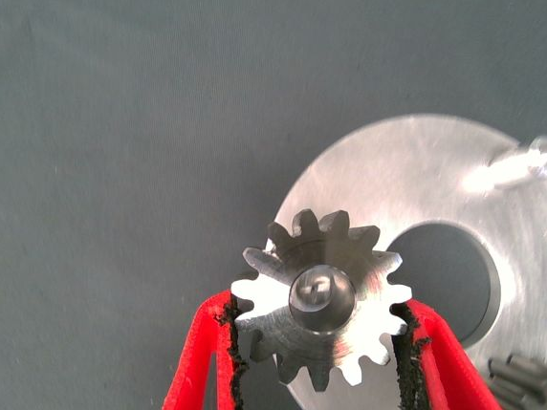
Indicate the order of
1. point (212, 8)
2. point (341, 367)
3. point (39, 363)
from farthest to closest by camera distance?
point (212, 8)
point (39, 363)
point (341, 367)

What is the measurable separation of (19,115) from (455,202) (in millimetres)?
164

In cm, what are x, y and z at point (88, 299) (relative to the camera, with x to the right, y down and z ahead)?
(-6.5, 3.3, 13.0)

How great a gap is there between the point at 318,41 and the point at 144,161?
3.25 inches

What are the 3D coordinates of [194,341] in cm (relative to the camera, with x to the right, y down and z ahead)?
(-1.7, 2.9, 7.7)

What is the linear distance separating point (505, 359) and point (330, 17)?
148mm

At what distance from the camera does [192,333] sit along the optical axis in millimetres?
79

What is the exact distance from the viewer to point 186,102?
0.464 feet

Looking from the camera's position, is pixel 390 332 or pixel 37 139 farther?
pixel 37 139

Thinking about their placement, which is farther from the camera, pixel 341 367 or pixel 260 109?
pixel 260 109

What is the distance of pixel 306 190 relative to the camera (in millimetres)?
135

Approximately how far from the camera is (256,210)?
13.8 cm

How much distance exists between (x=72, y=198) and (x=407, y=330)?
119 millimetres

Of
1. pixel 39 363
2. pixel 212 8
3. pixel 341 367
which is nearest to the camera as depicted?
pixel 341 367

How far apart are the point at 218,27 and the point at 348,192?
0.08m

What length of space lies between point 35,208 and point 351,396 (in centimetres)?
13.0

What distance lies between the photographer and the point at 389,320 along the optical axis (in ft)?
0.27

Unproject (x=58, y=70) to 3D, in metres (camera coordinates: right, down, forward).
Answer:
(-0.080, -0.050, 0.139)

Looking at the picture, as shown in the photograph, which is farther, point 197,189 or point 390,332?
point 197,189

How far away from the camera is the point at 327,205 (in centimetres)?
13.3

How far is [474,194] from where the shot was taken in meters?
0.14

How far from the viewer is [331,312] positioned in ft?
0.27

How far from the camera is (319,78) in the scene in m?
0.15
